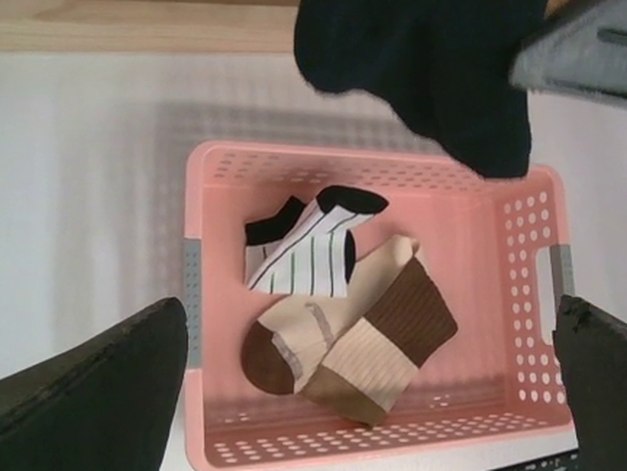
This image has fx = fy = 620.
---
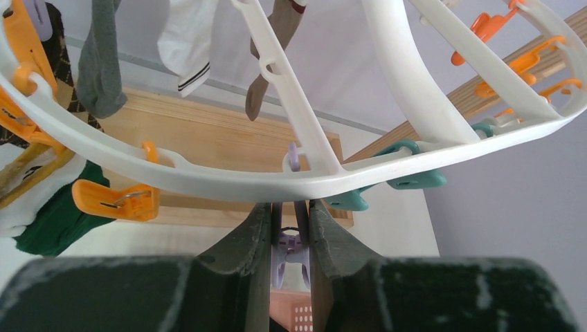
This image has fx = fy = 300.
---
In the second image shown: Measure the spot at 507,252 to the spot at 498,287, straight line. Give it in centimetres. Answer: 86.5 cm
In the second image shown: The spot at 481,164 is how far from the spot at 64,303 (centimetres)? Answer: 94.1 cm
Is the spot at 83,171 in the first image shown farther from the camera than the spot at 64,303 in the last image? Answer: yes
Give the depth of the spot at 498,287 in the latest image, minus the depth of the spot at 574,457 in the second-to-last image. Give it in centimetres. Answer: -51.4 cm
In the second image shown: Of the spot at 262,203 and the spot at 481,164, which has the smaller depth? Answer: the spot at 262,203
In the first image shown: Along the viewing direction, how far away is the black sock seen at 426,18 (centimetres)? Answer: 21.1 cm
